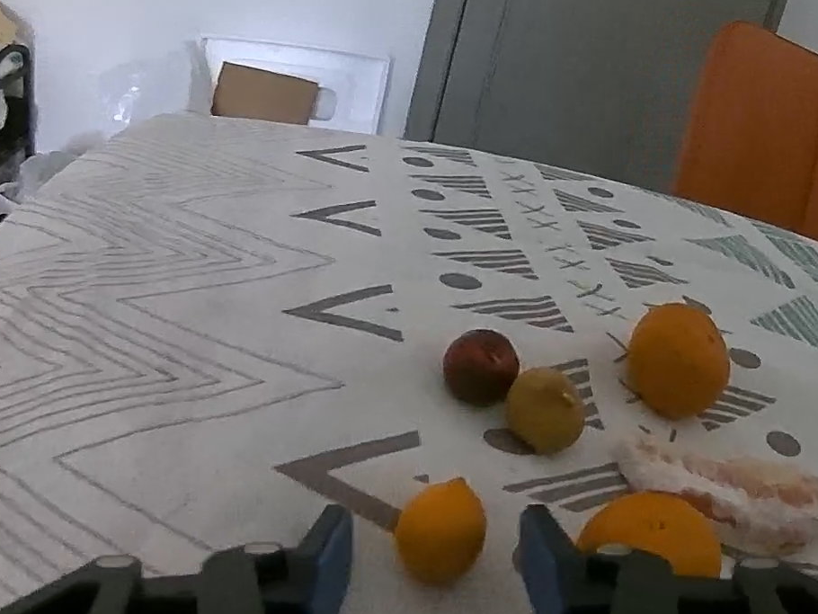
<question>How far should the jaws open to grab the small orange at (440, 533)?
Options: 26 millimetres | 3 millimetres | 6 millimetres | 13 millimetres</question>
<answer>26 millimetres</answer>
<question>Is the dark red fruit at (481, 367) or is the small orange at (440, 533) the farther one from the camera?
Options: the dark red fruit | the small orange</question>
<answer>the dark red fruit</answer>
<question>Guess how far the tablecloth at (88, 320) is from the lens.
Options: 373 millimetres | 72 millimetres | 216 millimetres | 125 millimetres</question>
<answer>216 millimetres</answer>
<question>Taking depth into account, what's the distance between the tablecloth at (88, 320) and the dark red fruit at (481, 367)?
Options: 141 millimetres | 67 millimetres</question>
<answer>141 millimetres</answer>
